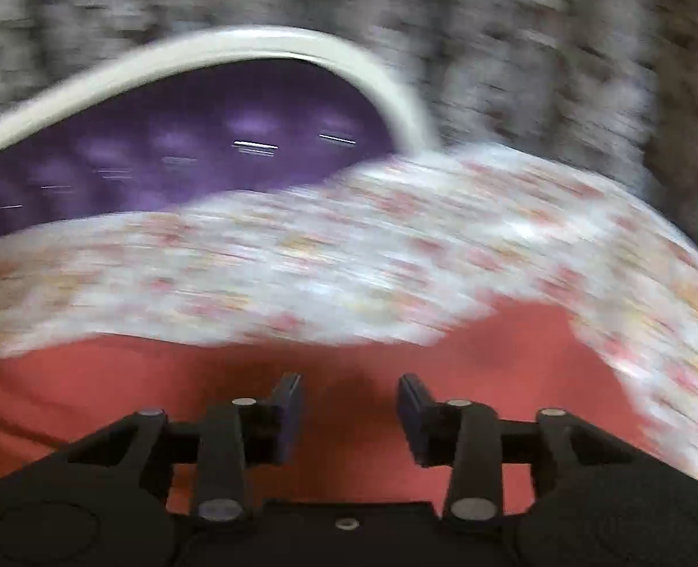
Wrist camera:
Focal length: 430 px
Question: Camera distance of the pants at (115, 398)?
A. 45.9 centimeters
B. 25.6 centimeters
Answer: B.

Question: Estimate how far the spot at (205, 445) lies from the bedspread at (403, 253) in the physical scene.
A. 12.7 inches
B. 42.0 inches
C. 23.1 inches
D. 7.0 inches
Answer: A.

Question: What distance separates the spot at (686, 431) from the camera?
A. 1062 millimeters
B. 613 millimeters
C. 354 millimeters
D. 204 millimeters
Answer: D.

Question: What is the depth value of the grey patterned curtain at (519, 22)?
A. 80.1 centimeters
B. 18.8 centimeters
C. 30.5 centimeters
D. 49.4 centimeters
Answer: D.

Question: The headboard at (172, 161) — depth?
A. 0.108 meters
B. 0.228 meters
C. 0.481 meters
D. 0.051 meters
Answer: C.

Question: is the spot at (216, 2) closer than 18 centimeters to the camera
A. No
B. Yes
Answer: A.

